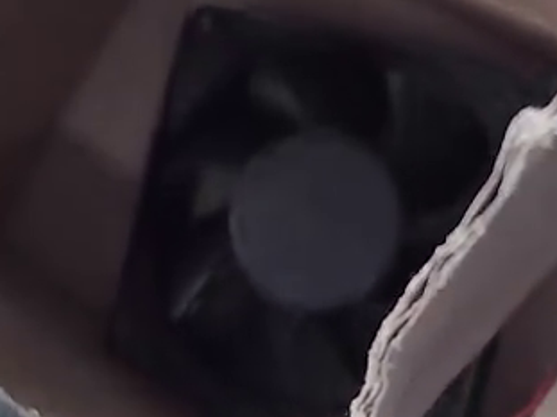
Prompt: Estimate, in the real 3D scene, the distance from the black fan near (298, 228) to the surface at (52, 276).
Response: Somewhere around 96 mm.

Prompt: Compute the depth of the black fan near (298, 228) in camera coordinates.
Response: I'd say 225 mm.

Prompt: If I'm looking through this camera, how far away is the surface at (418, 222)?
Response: Roughly 228 mm from the viewpoint.

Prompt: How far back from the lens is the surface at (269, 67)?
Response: Roughly 241 mm.

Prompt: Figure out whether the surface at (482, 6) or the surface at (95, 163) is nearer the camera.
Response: The surface at (482, 6) is closer to the camera.

